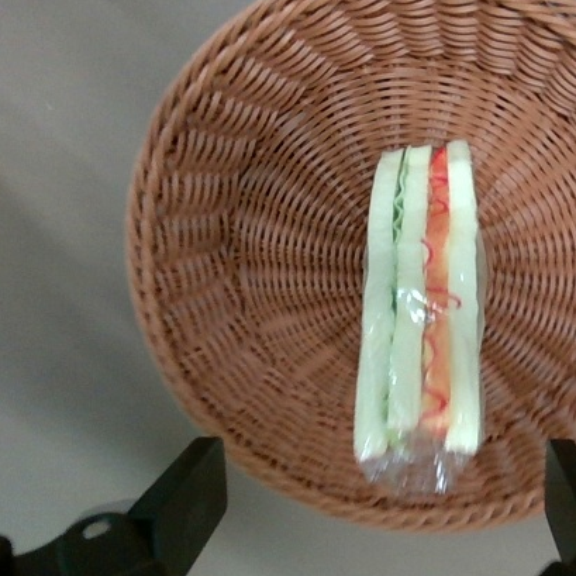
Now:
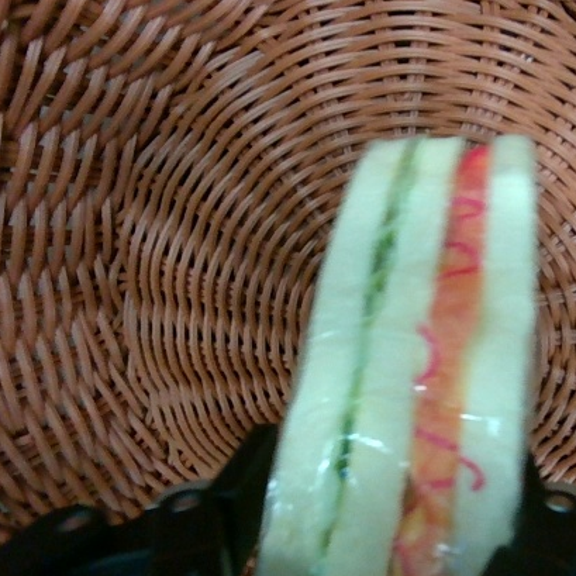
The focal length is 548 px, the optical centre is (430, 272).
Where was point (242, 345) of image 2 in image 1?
[314, 286]
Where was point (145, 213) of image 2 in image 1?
[247, 214]
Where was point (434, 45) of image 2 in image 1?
[403, 96]
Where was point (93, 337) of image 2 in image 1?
[225, 292]
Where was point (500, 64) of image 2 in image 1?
[441, 102]
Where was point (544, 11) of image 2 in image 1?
[463, 68]
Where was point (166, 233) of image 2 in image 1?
[261, 224]
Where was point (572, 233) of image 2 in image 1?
[496, 192]
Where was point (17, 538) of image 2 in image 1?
on the gripper
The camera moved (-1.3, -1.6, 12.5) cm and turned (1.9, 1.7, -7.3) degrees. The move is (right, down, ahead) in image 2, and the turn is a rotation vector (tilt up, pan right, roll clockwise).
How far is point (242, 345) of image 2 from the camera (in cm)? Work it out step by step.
Match in image 1: (314, 286)
Lens distortion: small
With the camera's turn undone = (314, 286) rotated by (-1.9, -1.7, 7.3) degrees = (295, 288)
Disparity in y = 288 − 345 = -57 px
Pixels from centre = 288 − 272 = 16 px
Depth = (focal length × move down − pixels from centre × move ahead) / disparity = (548 × (-1.6) − 16 × 12.5) / (-57) = (-876.8 − 200) / (-57) = -1076.8 / (-57) = 18.9 cm
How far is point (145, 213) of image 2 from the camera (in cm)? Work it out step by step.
Match in image 1: (247, 214)
Lens distortion: small
With the camera's turn undone = (247, 214) rotated by (-1.9, -1.7, 7.3) degrees = (237, 208)
Disparity in x = 237 − 145 = 92 px
Pixels from centre = 237 − 430 = -193 px
Depth = (focal length × move right − pixels from centre × move ahead) / disparity = (548 × (-1.3) − (-193) × 12.5) / 92 = (-712.4 − (-2412.5)) / 92 = 1700.1 / 92 = 18.5 cm
